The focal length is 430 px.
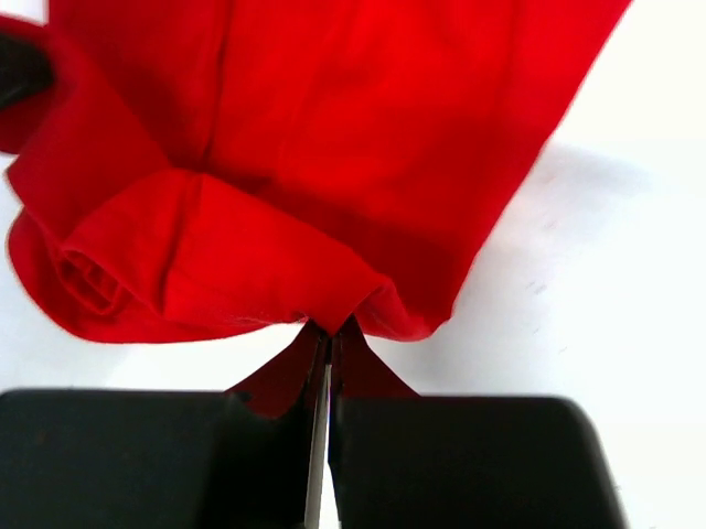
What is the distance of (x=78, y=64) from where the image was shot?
166 millimetres

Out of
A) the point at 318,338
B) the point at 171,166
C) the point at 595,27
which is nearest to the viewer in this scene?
the point at 318,338

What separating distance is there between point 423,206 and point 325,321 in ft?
0.313

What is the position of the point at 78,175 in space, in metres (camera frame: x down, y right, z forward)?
(-0.037, -0.107, 0.167)

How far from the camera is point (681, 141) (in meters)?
0.168

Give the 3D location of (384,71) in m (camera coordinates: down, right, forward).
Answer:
(-0.085, 0.013, 0.183)

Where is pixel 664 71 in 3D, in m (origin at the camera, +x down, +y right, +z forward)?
(-0.076, 0.118, 0.161)

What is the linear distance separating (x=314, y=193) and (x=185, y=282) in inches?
3.40

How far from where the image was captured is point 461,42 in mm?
172

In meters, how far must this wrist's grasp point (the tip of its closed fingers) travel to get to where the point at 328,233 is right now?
0.072

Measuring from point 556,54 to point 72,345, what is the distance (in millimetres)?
349

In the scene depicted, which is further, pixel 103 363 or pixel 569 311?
pixel 103 363

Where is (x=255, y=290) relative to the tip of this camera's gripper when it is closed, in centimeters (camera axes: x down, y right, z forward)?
(-1.1, -2.4, -1.5)

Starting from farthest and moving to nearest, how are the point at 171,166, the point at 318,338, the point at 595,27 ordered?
the point at 171,166 > the point at 595,27 > the point at 318,338

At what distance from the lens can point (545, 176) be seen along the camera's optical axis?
18.6 centimetres

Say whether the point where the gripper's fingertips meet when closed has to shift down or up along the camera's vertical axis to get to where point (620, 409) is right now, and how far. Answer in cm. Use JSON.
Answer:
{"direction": "down", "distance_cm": 5.4}

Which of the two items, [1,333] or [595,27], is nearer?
[595,27]

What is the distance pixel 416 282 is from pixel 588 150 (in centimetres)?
9.3

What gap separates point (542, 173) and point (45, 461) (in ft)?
0.641

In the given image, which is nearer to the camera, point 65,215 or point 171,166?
point 65,215

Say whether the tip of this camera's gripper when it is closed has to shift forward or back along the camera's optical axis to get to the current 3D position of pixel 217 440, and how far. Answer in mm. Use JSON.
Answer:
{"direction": "back", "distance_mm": 117}

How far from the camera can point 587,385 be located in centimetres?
21.8

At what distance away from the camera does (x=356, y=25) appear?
179 millimetres

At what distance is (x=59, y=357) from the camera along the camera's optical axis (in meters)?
0.323

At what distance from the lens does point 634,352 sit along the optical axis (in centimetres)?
20.5

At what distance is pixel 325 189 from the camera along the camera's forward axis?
204 millimetres

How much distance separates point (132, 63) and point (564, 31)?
193 millimetres
